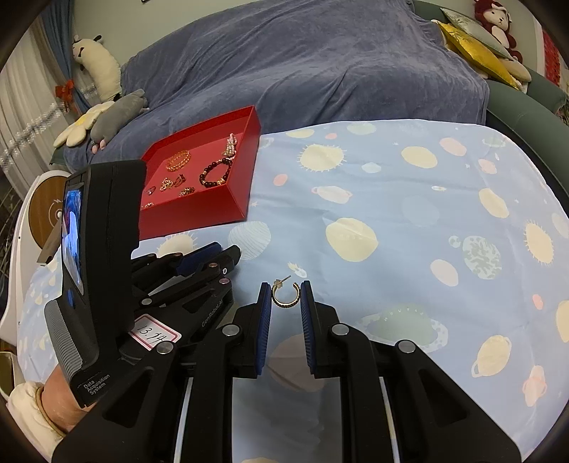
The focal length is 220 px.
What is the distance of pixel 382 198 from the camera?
21.3 cm

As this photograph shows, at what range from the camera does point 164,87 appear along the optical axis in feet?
3.31

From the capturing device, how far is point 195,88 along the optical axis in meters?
0.92

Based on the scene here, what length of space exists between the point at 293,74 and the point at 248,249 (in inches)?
29.71

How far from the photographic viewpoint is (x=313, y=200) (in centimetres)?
23.1

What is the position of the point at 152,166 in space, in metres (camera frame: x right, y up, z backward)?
(-0.278, 0.135, -0.386)

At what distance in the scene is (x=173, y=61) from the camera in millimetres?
949

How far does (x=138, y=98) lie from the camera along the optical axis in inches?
37.16

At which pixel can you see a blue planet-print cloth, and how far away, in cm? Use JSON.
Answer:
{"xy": [409, 221], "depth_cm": 18.7}

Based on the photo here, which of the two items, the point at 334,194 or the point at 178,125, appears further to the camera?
the point at 178,125

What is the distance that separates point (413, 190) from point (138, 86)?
5.657ft

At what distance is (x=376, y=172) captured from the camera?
0.24 meters

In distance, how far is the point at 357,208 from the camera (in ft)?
0.69

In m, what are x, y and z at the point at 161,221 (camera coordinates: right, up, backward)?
(-0.147, 0.012, -0.232)

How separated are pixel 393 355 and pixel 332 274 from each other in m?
0.11

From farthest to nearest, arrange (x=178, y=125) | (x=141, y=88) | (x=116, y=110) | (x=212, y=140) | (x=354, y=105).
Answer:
(x=141, y=88)
(x=116, y=110)
(x=178, y=125)
(x=354, y=105)
(x=212, y=140)

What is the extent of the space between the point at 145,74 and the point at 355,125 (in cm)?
156.7

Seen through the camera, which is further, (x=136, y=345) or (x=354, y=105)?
(x=354, y=105)
